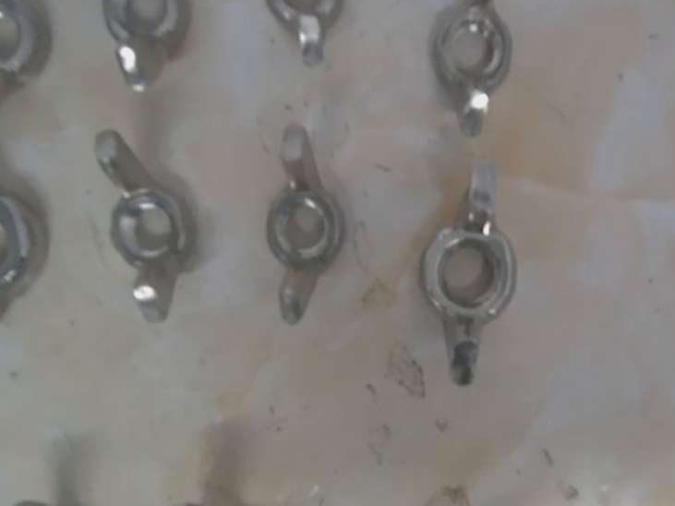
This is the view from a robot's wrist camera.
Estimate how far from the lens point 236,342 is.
133 millimetres.

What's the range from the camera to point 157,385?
135 millimetres.

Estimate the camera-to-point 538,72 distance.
124 millimetres.

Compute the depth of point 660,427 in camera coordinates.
123 millimetres.

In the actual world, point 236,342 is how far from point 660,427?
91 millimetres.

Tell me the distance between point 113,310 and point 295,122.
53 millimetres.

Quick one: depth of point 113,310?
136 millimetres.

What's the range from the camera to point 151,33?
130 millimetres.

